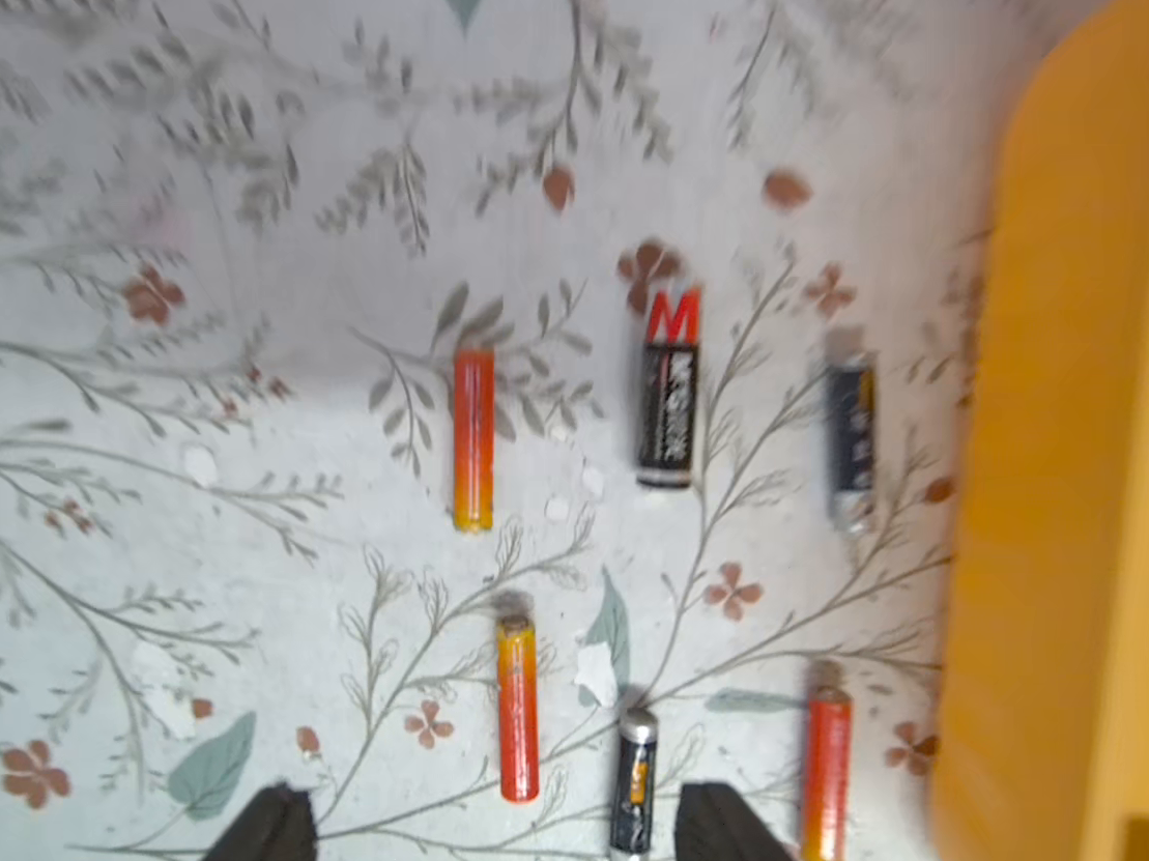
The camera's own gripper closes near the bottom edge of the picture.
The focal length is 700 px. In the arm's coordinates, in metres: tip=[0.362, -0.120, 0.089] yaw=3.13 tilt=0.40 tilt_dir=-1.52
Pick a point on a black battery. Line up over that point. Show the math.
Black battery: pixel (632, 796)
Spot straight below the gripper: (525, 607)
Offset right in the image ≈ 0.029 m
Offset up in the image ≈ -0.046 m
Image right, in the arm's axes = (cos(yaw), sin(yaw)) = (cos(3.13), sin(3.13)) = (-1.000, 0.012)
Image up, in the arm's axes = (-sin(yaw), cos(yaw)) = (-0.012, -1.000)
Move = offset right × image right + offset up × image up = 0.029 × (-1.000, 0.012) + (-0.046) × (-0.012, -1.000) = (-0.028, 0.046) m
New position = tip + move = (0.362, -0.120) + (-0.028, 0.046) = (0.334, -0.074) m
Length of the move = √((-0.028)² + 0.046²) = 0.054 m
Lined up before the move (within 0.02 m)? 0.054 ≥ 0.02, so no
